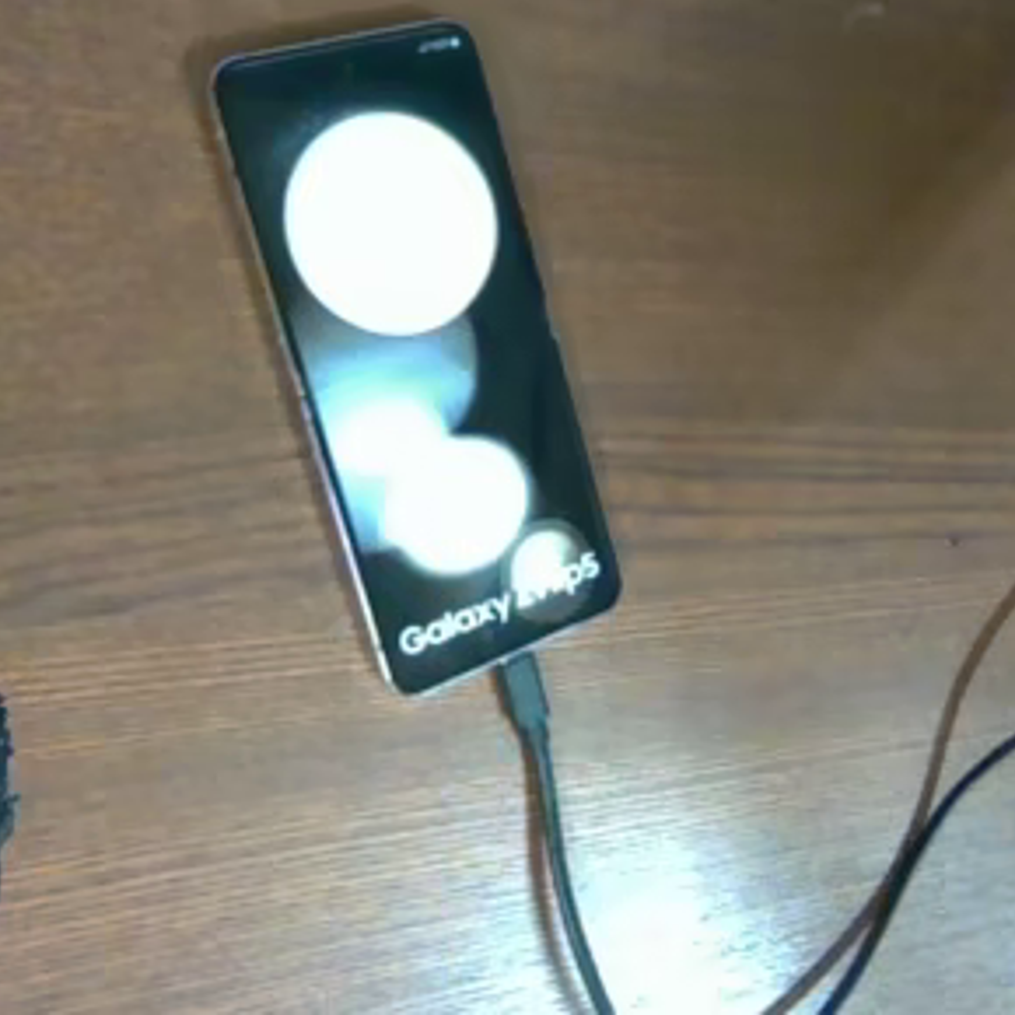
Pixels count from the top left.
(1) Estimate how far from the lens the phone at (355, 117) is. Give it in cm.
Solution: about 28.6 cm
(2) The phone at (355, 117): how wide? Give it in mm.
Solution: about 70 mm
